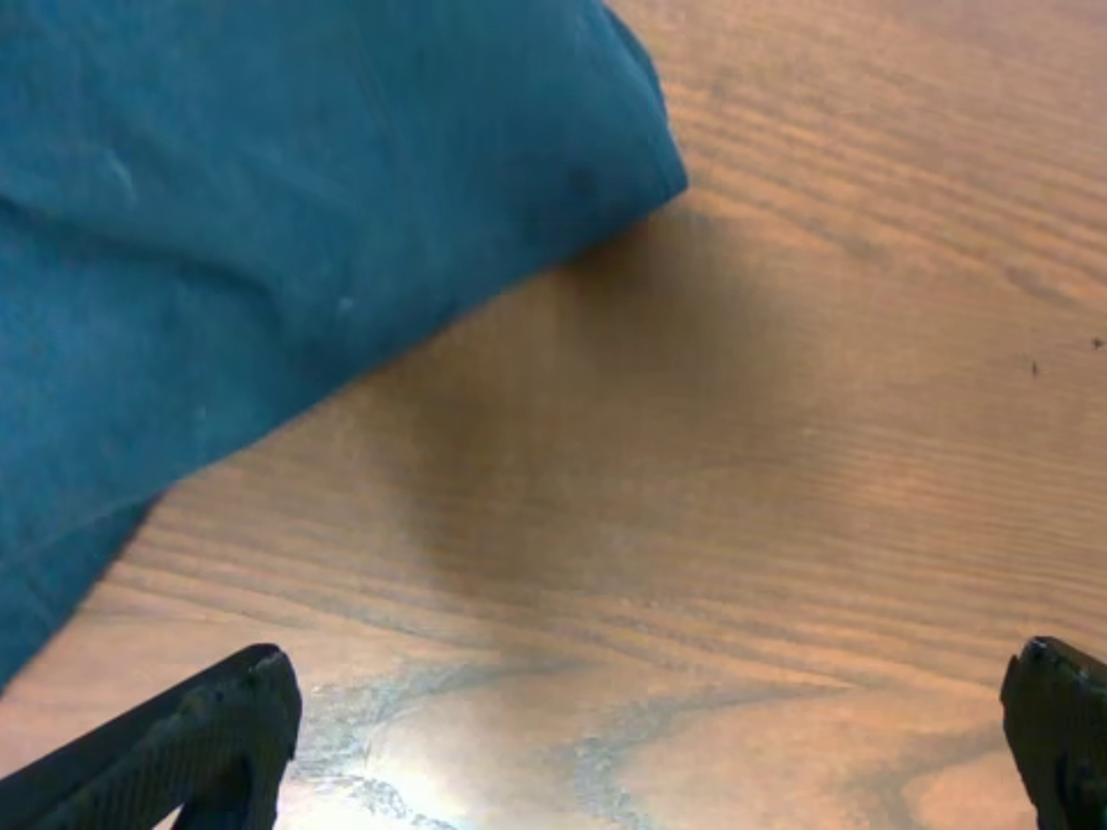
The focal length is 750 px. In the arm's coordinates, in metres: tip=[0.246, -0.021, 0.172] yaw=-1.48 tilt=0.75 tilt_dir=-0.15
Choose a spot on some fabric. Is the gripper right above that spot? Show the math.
Fabric: at (236, 185)
Spot straight below the gripper: (539, 642)
Gap right in the image ≈ -0.097 m
Gap up in the image ≈ 0.125 m
Image right, in the arm's axes = (cos(yaw), sin(yaw)) = (cos(-1.48), sin(-1.48)) = (0.091, -0.996)
Image up, in the arm's axes = (-sin(yaw), cos(yaw)) = (0.996, 0.091)
Move = gap right · image right + gap up · image up = -0.097 · (0.091, -0.996) + 0.125 · (0.996, 0.091) = (0.116, 0.108) m
Target = tip + move = (0.246, -0.021) + (0.116, 0.108) = (0.362, 0.087) m
Distance to move = √(0.116² + 0.108²) = 0.158 m
Lined up (within 0.02 m)? 0.158 ≥ 0.02, so no
